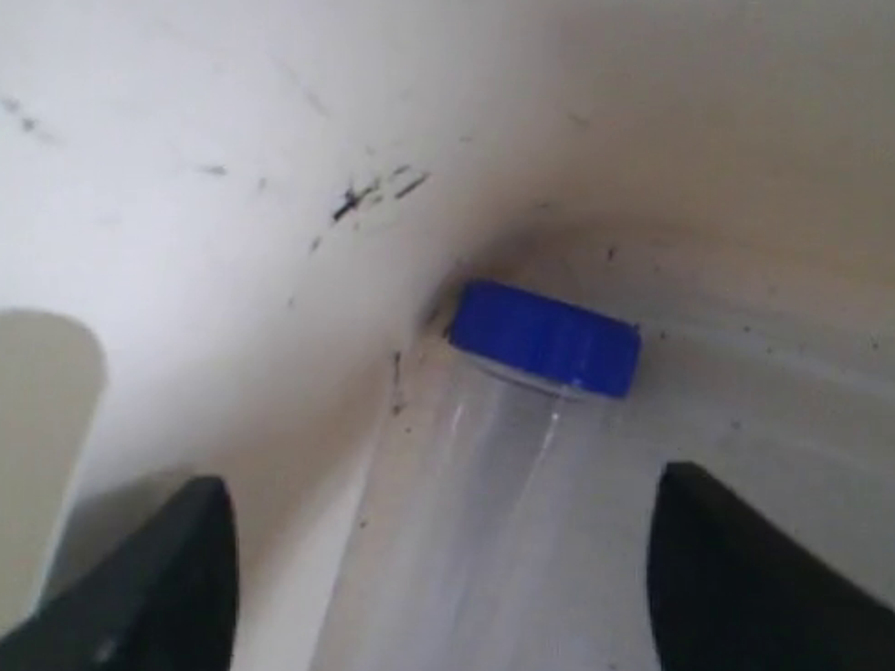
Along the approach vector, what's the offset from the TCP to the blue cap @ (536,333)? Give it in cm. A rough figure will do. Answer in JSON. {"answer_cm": 4}
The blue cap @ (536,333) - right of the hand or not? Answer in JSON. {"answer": true}
